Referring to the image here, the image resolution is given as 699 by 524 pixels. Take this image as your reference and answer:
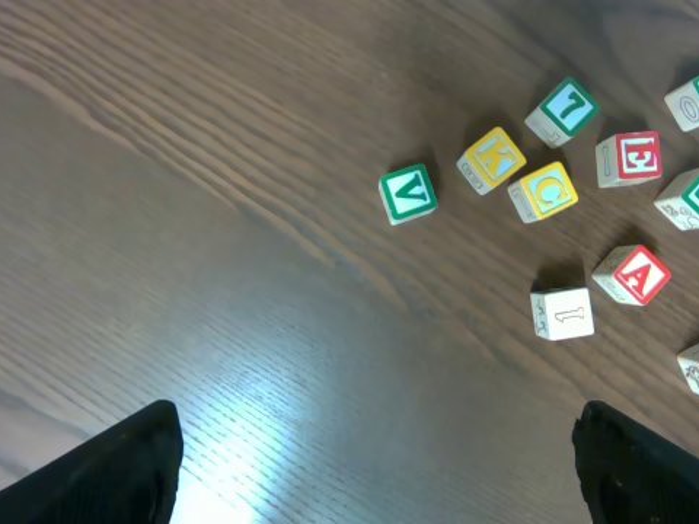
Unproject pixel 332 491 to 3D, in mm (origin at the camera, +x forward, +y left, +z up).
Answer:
(329, 11, -160)

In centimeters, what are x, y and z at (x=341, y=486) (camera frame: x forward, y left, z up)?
(32.9, 0.5, -15.7)

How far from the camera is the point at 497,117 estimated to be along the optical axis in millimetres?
330

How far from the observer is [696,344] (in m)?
0.322

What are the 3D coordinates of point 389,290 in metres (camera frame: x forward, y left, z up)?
(0.331, -0.028, -0.020)

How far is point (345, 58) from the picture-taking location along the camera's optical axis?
33.5 cm

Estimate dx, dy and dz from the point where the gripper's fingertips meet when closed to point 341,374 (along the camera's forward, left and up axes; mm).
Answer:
(236, 9, -45)

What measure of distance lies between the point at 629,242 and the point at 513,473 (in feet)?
0.602

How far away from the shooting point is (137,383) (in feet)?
1.102

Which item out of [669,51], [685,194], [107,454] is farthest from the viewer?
[669,51]

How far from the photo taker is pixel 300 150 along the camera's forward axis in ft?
1.099

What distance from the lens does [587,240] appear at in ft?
1.070

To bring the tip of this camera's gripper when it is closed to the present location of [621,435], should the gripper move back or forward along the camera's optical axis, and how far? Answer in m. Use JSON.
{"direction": "back", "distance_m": 0.019}

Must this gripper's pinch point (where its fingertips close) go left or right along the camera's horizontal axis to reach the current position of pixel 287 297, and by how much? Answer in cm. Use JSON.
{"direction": "left", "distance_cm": 4.7}

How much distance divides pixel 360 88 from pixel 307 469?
0.886ft

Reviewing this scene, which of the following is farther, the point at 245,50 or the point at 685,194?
the point at 245,50

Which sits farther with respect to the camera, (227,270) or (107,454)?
(227,270)

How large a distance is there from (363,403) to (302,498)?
79 millimetres

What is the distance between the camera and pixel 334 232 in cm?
33.3

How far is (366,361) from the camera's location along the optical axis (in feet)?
1.083

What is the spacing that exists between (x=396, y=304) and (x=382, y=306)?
10mm

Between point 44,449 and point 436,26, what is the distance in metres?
0.405

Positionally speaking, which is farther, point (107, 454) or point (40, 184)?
point (40, 184)

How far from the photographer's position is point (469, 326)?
32.8 cm

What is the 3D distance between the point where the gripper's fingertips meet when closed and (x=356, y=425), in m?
0.248

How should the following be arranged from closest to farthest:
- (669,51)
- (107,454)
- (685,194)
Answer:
(107,454) < (685,194) < (669,51)

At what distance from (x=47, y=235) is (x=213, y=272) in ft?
0.393
